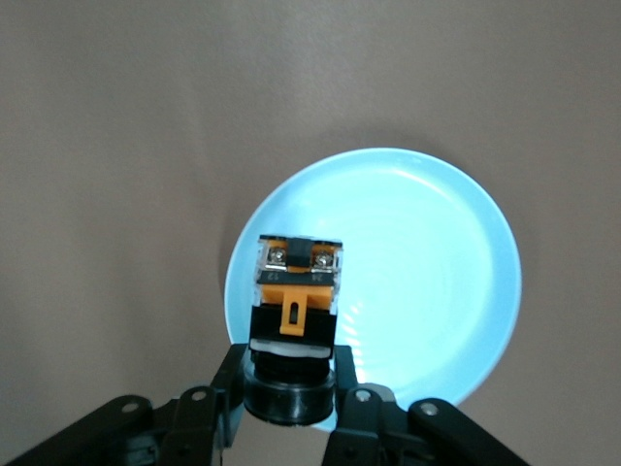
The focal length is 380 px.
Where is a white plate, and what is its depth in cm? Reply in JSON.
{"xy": [432, 281], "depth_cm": 24.8}
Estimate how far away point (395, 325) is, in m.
0.252
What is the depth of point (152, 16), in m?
0.204
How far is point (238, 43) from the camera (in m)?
0.211
